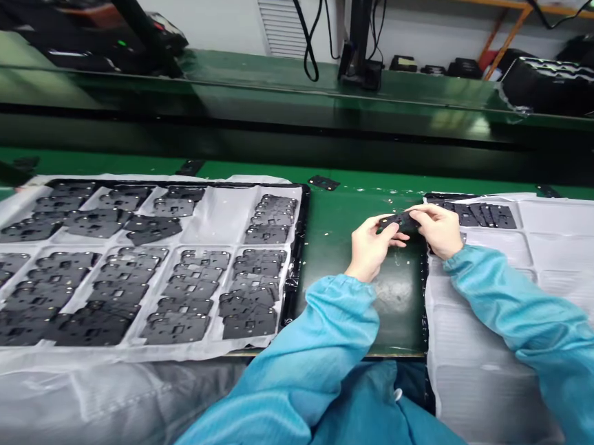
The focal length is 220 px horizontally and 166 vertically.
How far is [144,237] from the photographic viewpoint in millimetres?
474

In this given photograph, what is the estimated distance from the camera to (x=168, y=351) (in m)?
0.35

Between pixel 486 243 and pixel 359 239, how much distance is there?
245 millimetres

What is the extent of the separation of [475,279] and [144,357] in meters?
0.46

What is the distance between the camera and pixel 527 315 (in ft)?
0.65

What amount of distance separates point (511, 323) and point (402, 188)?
0.40 metres

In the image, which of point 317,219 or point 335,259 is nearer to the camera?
point 335,259

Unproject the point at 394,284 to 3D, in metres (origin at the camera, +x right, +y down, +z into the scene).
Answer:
(0.164, 0.144, 0.340)

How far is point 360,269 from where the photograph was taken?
298mm

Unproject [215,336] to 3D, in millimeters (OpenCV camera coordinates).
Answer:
(-105, 211, 346)

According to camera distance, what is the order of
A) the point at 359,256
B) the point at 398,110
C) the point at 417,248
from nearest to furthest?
the point at 359,256 < the point at 417,248 < the point at 398,110

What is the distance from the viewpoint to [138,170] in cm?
65.6

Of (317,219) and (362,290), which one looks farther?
(317,219)

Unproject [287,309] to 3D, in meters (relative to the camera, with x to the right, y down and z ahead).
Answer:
(-0.011, 0.174, 0.343)

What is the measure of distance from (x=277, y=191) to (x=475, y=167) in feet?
3.39

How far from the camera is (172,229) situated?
1.572ft

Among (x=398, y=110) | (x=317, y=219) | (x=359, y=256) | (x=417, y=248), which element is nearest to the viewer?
(x=359, y=256)

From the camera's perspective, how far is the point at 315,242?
425 millimetres

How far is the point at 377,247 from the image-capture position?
300mm

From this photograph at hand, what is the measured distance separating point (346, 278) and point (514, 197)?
1.341ft

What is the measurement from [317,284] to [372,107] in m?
1.01

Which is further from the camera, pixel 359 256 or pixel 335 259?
pixel 335 259

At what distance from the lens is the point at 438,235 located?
0.28 m
